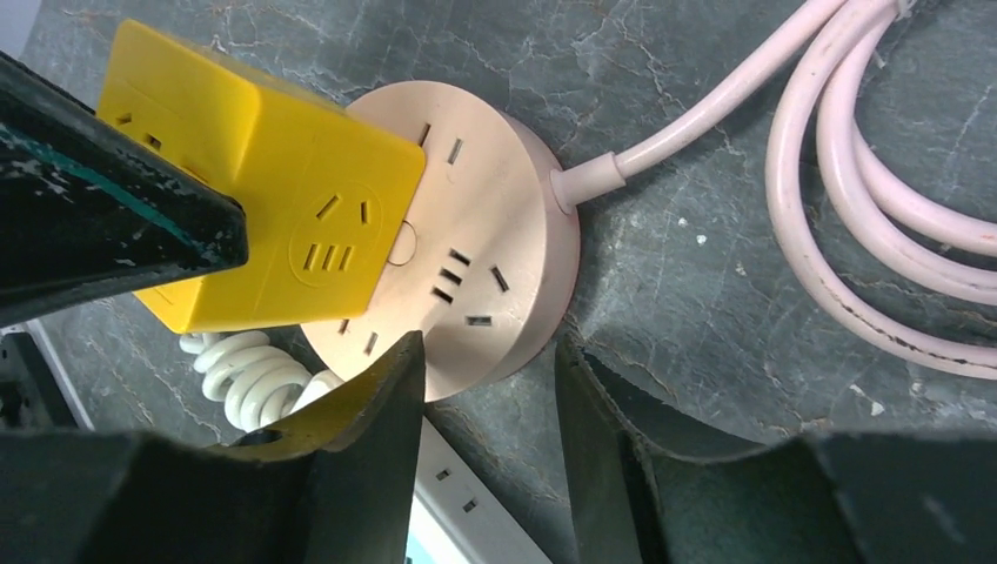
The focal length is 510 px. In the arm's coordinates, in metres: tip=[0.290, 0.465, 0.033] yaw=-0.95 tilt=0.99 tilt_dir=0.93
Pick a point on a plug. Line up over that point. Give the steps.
Plug: pixel (320, 173)
Spot straight below the gripper: (490, 340)
Gap right in the picture: about -0.024 m
Gap up in the picture: about 0.043 m
Picture right, in the arm's axes = (cos(yaw), sin(yaw)) = (cos(-0.95), sin(-0.95)) = (0.582, -0.813)
Picture up, in the arm's axes = (-sin(yaw), cos(yaw)) = (0.813, 0.582)
Move = gap right * picture right + gap up * picture up = -0.024 * (0.582, -0.813) + 0.043 * (0.813, 0.582) = (0.021, 0.045) m
New position = tip + move = (0.290, 0.465) + (0.021, 0.045) = (0.311, 0.510) m
Distance to move = sqrt(0.021^2 + 0.045^2) = 0.050 m
Lined up before moving (within 0.02 m)? 0.050 >= 0.02, so no
